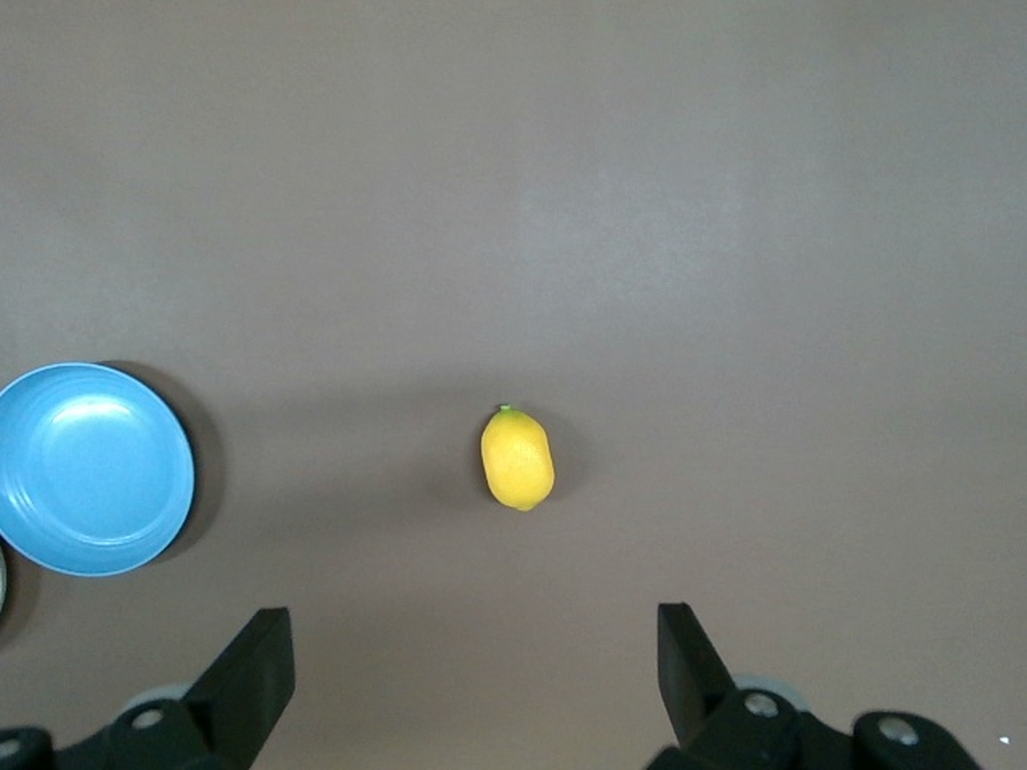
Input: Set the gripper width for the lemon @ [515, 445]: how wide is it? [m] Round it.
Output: Approximately 0.06 m.
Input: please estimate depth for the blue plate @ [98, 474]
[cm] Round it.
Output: Approximately 57 cm.
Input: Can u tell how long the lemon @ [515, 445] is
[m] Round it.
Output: Approximately 0.09 m.
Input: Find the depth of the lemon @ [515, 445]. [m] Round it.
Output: Approximately 0.53 m.
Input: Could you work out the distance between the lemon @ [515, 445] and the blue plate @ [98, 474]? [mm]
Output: Approximately 393 mm.
